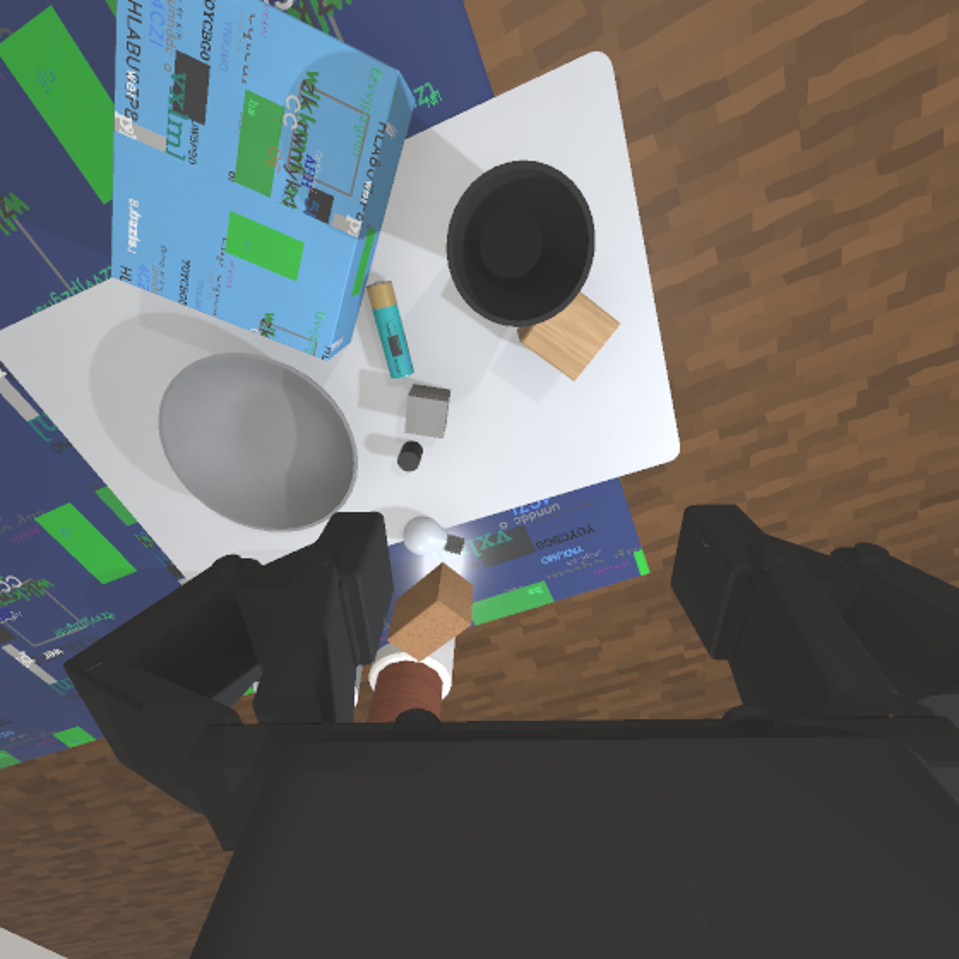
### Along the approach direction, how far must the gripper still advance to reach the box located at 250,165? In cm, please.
21.0cm

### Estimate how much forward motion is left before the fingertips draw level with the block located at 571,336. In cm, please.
22.4cm

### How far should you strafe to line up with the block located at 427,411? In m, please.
Left by 0.053m

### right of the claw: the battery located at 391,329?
No

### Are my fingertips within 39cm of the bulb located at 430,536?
Yes

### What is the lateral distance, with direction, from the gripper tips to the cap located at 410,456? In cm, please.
Left by 6.9cm

